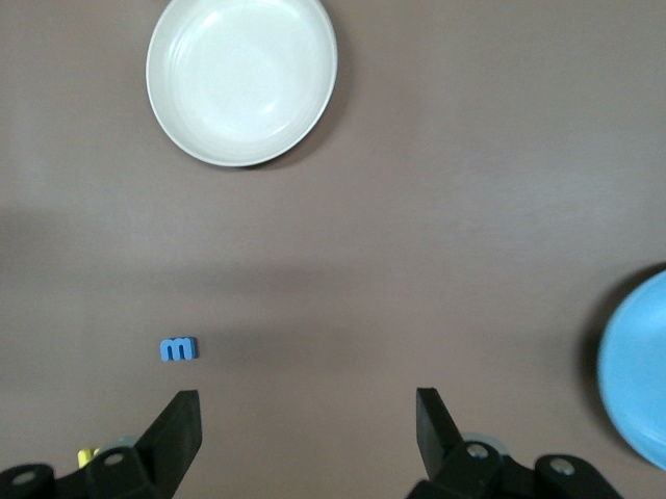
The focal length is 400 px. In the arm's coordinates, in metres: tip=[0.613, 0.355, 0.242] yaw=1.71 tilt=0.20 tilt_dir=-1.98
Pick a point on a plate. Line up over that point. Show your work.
Plate: pixel (241, 72)
Spot straight below the gripper: (363, 305)
Error right in the image ≈ -0.123 m
Error up in the image ≈ 0.244 m
Image right, in the arm's axes = (cos(yaw), sin(yaw)) = (cos(1.71), sin(1.71)) = (-0.139, 0.990)
Image up, in the arm's axes = (-sin(yaw), cos(yaw)) = (-0.990, -0.139)
Move = error right * image right + error up * image up = -0.123 * (-0.139, 0.990) + 0.244 * (-0.990, -0.139) = (-0.224, -0.156) m
New position = tip + move = (0.613, 0.355) + (-0.224, -0.156) = (0.389, 0.199) m
Distance to move = sqrt((-0.224)^2 + (-0.156)^2) = 0.273 m
Lined up to begin with (within 0.02 m)? 0.273 >= 0.02, so no
